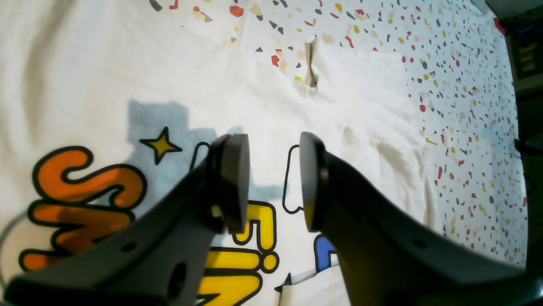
The distance between the camera and the spot at 286,195 comes out to 9.0 inches.
From where the picture was taken, the spot at 422,137 is about 13.6 inches away.
The distance between the camera and the spot at 133,216 comes out to 6.5 inches.
Of the spot at 44,224 and the spot at 475,142, the one in front from the camera's view is the spot at 44,224.
The distance between the camera and the spot at 60,176 comes out to 5.9 inches.
